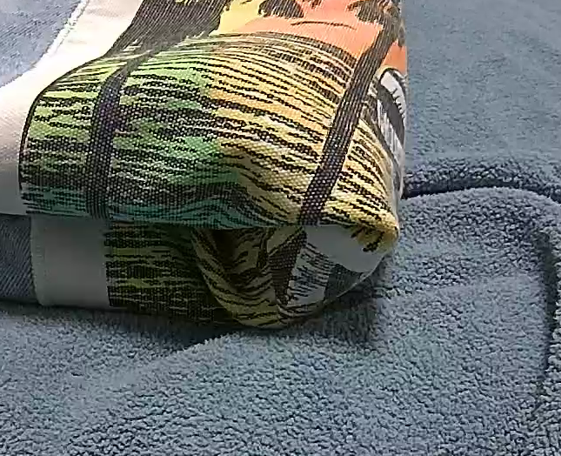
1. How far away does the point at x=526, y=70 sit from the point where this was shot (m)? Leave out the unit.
0.315
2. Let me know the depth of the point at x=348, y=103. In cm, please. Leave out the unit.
18.2
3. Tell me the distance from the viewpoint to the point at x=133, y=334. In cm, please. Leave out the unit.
18.2
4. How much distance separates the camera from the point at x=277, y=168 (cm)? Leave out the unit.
16.0
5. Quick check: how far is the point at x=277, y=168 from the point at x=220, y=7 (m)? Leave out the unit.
0.081
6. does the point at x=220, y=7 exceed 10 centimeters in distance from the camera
Yes.
